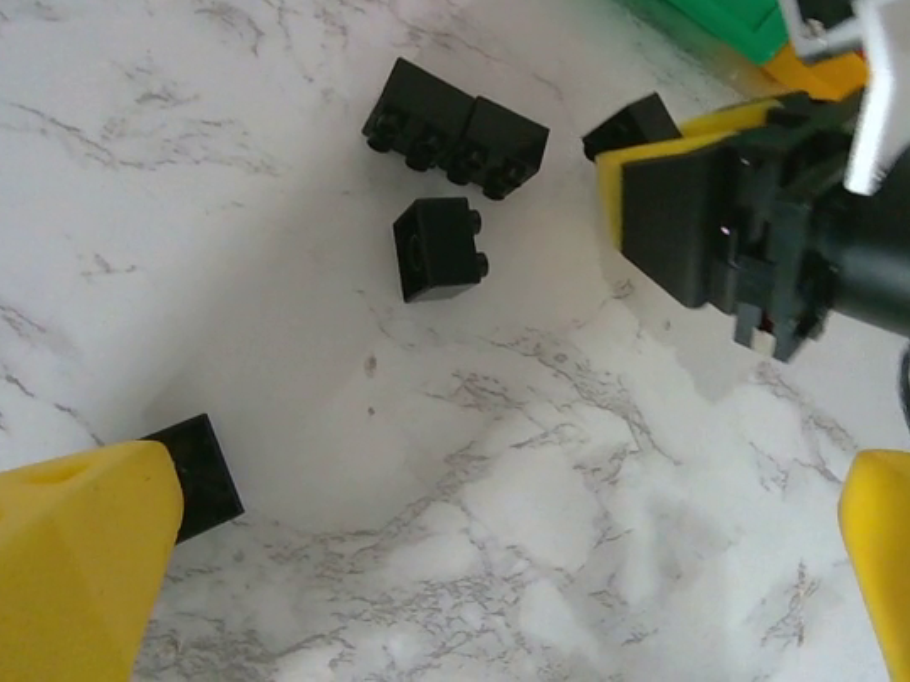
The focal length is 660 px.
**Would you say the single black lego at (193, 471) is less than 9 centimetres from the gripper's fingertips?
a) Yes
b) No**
b)

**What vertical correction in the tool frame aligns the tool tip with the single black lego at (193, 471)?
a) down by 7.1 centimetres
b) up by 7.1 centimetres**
a)

